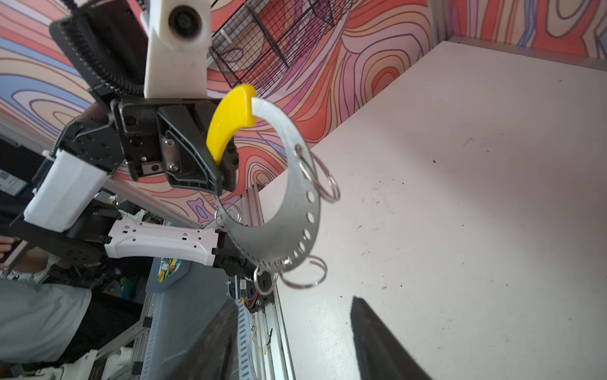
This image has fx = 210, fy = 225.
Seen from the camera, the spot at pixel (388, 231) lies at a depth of 42 cm.
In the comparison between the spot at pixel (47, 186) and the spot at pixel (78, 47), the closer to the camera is the spot at pixel (78, 47).
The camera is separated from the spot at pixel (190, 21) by 15 cm.
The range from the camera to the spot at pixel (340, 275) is 43 cm.
